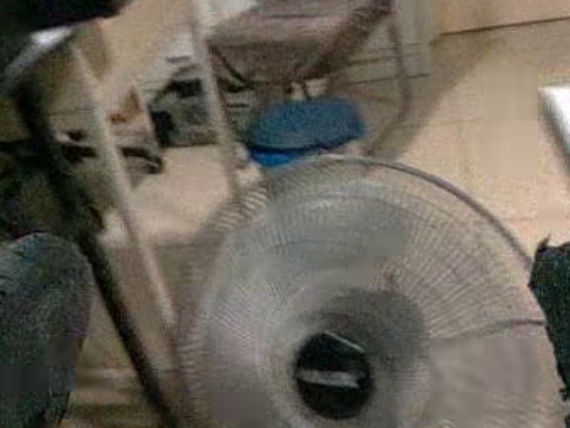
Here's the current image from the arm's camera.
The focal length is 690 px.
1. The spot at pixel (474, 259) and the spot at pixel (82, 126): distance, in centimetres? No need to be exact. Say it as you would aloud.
Fifty centimetres
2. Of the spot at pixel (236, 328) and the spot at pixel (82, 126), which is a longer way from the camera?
The spot at pixel (82, 126)
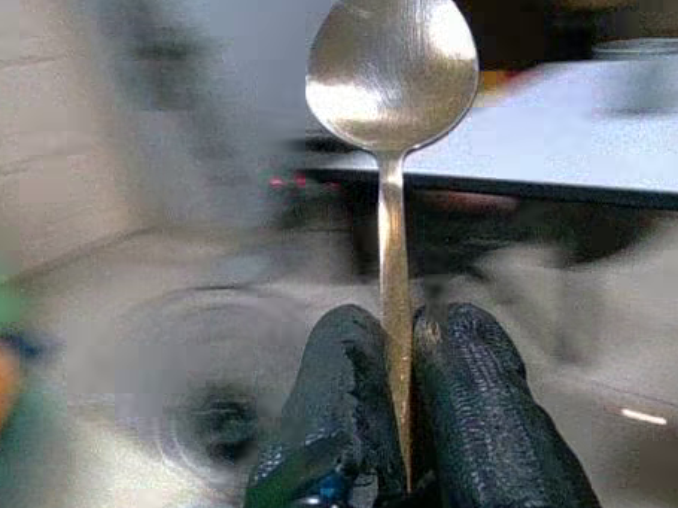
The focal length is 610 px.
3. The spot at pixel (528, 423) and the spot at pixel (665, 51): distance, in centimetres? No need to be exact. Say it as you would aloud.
Eighty-six centimetres
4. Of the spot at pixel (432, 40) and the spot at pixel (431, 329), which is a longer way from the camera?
The spot at pixel (432, 40)
